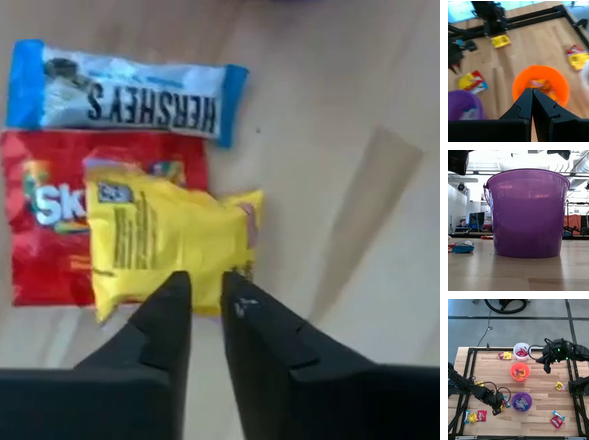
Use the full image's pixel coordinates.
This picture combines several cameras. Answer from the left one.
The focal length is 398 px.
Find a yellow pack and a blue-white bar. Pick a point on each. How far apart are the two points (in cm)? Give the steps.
Yellow pack: at (165, 238), depth ≈ 14.5 cm
Blue-white bar: at (129, 104), depth ≈ 15.2 cm
Offset across the image ≈ 5.3 cm
Depth offset = 15.2 − 14.5 = 0.7 cm
Straight-line distance = √(offset across the image² + depth offset²) = √(5.3² + 0.7²) = 5.3 cm
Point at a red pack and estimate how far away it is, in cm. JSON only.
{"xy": [44, 245], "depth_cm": 15.4}
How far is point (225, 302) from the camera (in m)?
0.095
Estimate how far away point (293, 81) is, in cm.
17.8
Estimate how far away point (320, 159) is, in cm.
18.5
